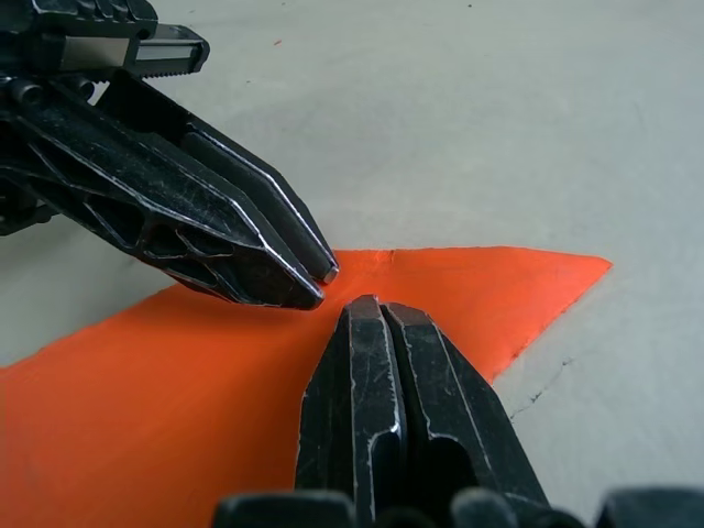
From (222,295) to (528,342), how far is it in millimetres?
72

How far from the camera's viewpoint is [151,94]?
0.113m

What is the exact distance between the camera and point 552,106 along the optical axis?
0.167 m

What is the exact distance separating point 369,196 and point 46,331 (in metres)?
0.101

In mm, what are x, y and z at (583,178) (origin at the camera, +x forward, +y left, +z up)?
(138, -75, 26)

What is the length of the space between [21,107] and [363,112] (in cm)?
11.9

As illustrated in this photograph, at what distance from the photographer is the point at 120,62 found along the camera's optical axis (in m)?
0.115

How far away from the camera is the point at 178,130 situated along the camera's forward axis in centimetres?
11.2

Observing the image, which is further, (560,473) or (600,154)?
(600,154)

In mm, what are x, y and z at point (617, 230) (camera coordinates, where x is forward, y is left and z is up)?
(122, -76, 9)

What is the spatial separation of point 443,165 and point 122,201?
4.06 inches

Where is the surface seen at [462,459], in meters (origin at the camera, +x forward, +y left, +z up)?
(0.056, -0.014, -0.026)

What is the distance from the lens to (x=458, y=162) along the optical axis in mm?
151

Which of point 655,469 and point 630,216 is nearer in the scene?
point 655,469

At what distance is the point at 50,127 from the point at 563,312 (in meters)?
0.122

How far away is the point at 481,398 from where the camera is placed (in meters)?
0.065

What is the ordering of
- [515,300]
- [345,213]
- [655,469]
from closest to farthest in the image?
1. [655,469]
2. [515,300]
3. [345,213]

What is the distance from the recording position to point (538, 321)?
0.103 m

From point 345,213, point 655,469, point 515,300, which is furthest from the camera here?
point 345,213

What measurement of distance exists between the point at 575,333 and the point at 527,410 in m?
0.024

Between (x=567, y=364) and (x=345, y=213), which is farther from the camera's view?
(x=345, y=213)

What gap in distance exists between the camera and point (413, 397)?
0.063 metres

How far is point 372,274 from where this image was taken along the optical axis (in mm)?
120
